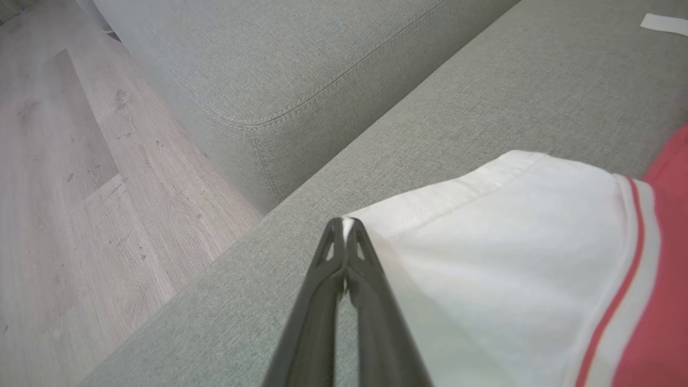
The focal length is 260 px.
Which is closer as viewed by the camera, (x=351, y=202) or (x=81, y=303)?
(x=351, y=202)

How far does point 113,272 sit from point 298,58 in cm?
68.4

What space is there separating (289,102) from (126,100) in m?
1.015

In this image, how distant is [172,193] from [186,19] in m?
0.457

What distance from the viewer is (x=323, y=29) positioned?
0.313 meters

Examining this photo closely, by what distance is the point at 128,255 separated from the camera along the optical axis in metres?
0.628

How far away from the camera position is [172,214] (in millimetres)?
663

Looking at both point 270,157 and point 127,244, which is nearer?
point 270,157

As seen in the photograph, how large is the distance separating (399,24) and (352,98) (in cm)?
11.4

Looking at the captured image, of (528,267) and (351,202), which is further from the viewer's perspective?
(351,202)

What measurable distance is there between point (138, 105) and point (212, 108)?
0.852m

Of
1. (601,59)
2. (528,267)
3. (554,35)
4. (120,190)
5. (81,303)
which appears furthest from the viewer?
(120,190)

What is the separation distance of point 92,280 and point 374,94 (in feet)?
2.573

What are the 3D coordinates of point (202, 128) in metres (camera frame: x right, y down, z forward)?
(-0.190, -0.102, 0.348)

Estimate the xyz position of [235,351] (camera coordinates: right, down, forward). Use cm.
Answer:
(-6.2, 8.5, 14.8)

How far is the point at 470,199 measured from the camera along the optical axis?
0.490ft

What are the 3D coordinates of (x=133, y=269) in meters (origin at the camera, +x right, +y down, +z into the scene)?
(-0.501, 0.154, 0.608)

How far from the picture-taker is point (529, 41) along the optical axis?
0.742 ft

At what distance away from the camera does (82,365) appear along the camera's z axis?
0.521 m

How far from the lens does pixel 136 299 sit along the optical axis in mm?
572

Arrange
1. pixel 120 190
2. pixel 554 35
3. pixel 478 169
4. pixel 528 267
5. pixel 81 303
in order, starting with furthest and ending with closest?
pixel 120 190, pixel 81 303, pixel 554 35, pixel 478 169, pixel 528 267

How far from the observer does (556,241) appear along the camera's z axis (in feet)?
0.418

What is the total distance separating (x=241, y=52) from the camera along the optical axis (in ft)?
1.039
